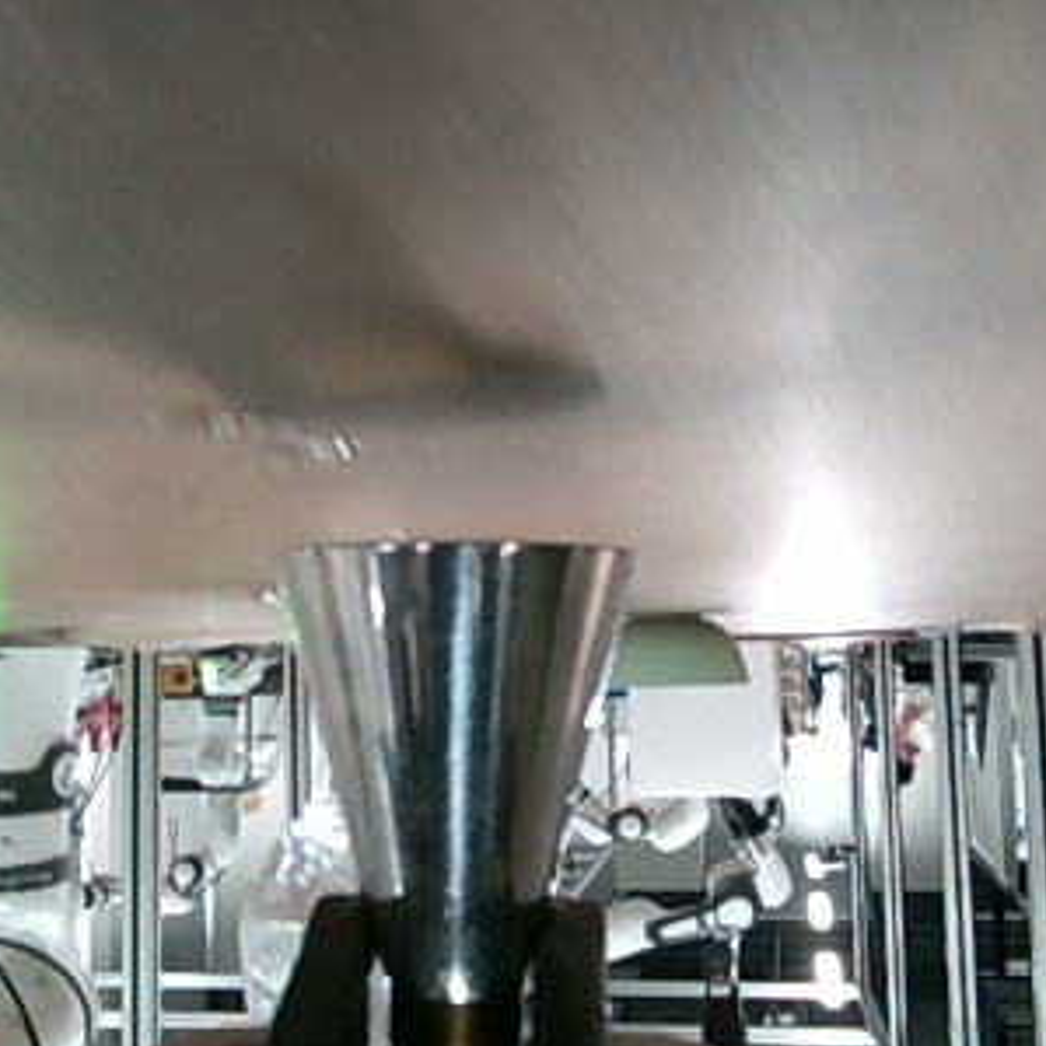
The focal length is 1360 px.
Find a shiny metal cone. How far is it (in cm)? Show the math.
Pixel: (453, 655)
Edge pixels: (456, 543), (456, 1002)
Span in pixels = 1002 - 543 = 459 px
Real span ~ 4.6 cm
Depth = focal length * real span / span in pixels = 1360 * 4.6 / 459 = 13.6 cm
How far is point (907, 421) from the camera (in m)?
0.175
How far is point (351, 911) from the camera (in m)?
0.156
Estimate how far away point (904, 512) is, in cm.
29.9
